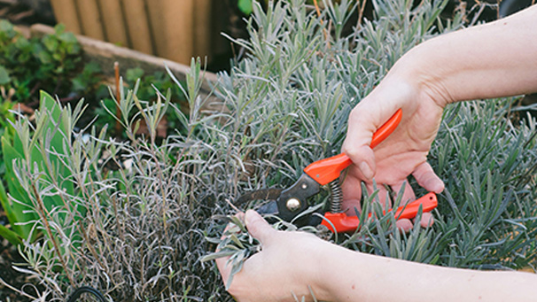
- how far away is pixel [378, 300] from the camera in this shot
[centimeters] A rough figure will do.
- That's 76 cm.
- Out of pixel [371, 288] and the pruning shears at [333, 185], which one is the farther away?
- The pruning shears at [333, 185], by depth.
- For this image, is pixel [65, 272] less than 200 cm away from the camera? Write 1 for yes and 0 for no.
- 1
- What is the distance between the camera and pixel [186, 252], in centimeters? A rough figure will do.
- Maybe 97 cm.
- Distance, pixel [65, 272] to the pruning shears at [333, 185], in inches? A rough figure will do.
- My estimate is 11 in.
